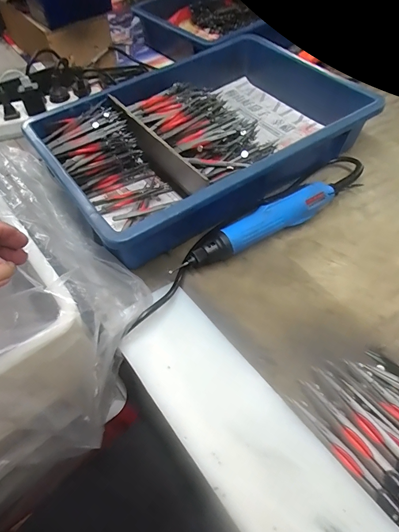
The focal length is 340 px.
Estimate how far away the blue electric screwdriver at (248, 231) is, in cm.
42.0
